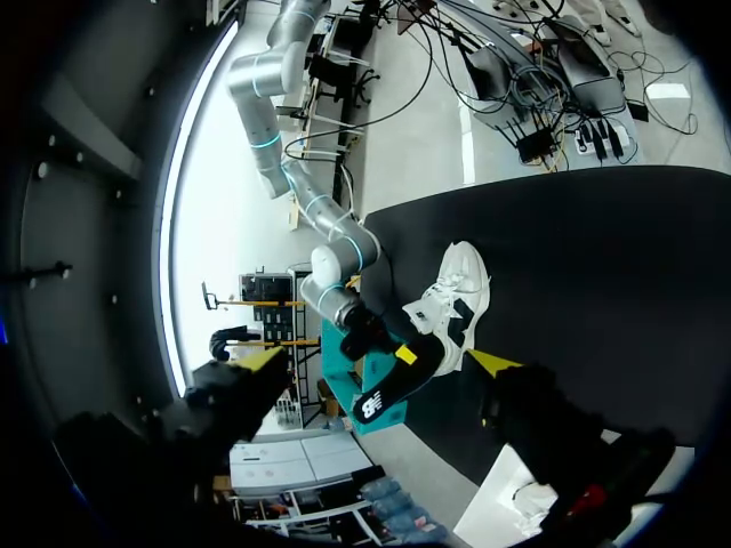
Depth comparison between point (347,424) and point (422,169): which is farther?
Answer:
Point (347,424).
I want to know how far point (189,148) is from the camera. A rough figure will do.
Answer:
2.3 m.
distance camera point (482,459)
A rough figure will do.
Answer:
0.4 m.
